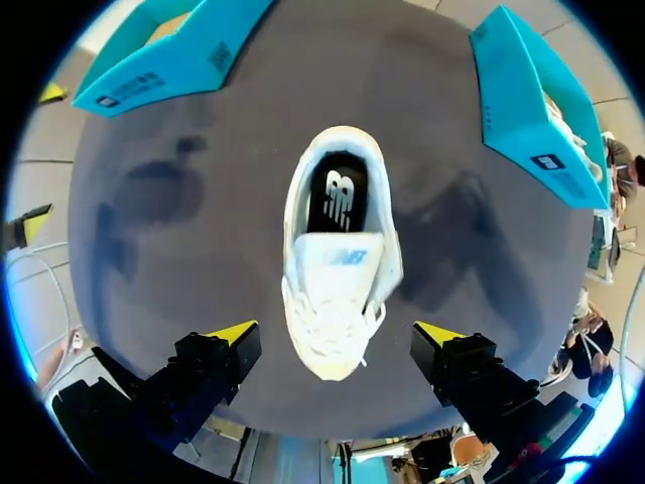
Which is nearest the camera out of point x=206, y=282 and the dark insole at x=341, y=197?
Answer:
dark insole at x=341, y=197
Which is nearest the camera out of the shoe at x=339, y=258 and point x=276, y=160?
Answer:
shoe at x=339, y=258
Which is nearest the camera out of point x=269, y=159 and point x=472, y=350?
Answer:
point x=472, y=350
